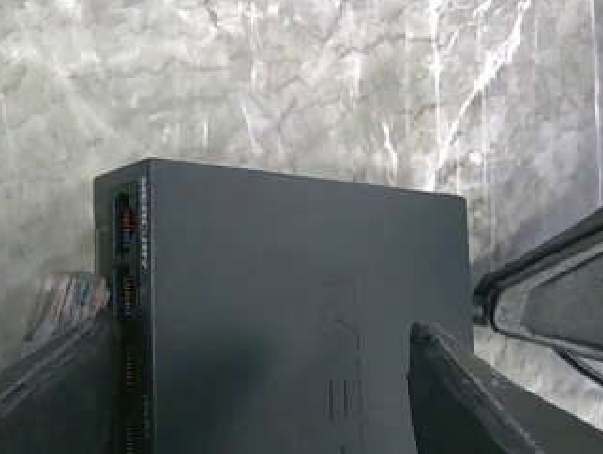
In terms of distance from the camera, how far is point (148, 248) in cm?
14.2

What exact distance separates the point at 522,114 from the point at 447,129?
0.154ft

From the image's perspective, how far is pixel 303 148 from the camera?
20.4cm

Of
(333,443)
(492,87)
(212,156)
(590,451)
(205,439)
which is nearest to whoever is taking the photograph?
(590,451)

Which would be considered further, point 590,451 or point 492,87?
point 492,87

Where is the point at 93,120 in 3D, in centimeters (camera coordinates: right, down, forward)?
(-4.6, -2.4, 16.5)

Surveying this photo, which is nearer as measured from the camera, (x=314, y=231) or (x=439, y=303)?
(x=314, y=231)

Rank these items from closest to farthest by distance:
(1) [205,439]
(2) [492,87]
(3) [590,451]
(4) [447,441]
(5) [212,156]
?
(3) [590,451], (4) [447,441], (1) [205,439], (5) [212,156], (2) [492,87]

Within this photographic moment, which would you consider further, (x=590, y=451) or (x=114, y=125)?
(x=114, y=125)

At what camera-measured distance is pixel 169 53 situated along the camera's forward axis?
0.590 ft

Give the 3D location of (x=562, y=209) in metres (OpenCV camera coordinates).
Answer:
(0.101, -0.007, 0.289)

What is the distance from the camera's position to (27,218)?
0.153 m

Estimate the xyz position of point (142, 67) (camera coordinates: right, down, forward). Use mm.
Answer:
(-37, -38, 175)

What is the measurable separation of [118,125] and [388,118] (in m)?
0.091

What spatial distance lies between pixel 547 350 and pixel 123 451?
0.178m

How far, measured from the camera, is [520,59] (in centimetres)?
28.1

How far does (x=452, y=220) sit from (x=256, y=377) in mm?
78

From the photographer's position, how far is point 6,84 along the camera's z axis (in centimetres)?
15.3

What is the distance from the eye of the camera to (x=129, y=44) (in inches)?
6.82

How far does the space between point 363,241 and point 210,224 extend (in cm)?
4.4

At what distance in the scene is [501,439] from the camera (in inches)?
3.43

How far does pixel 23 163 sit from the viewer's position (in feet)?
0.504

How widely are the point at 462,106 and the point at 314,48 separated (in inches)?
2.62
